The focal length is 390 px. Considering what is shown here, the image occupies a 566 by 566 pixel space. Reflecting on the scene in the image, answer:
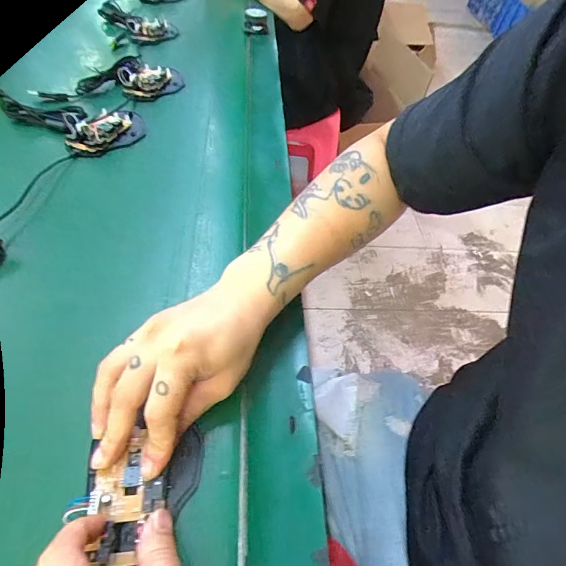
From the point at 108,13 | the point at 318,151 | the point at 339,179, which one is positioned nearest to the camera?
the point at 339,179

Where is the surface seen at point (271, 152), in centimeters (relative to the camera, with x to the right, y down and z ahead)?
(-1.6, -17.5, 51.8)

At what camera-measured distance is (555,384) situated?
213mm

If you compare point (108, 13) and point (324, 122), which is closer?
point (108, 13)

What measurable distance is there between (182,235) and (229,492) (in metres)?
0.25

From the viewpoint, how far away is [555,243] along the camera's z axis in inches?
8.09

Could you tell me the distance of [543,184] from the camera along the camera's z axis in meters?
0.22

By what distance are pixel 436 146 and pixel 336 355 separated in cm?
96.1

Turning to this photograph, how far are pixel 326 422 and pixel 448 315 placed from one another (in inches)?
40.48

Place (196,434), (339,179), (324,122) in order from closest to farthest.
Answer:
1. (196,434)
2. (339,179)
3. (324,122)

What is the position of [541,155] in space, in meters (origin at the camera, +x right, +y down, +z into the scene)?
(0.148, -0.073, 0.221)

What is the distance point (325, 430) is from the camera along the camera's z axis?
458mm

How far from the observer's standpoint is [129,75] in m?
0.61

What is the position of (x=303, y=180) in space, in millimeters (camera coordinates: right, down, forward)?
(96, -482, 1813)

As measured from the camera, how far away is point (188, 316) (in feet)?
0.86

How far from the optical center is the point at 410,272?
1.44m

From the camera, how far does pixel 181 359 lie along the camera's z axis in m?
0.24

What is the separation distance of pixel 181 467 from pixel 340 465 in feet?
0.77

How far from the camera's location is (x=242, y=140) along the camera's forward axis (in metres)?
0.53

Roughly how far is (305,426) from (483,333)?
1.21m

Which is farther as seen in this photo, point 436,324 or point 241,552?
point 436,324

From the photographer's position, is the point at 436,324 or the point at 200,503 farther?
the point at 436,324

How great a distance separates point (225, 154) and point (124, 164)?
126 millimetres
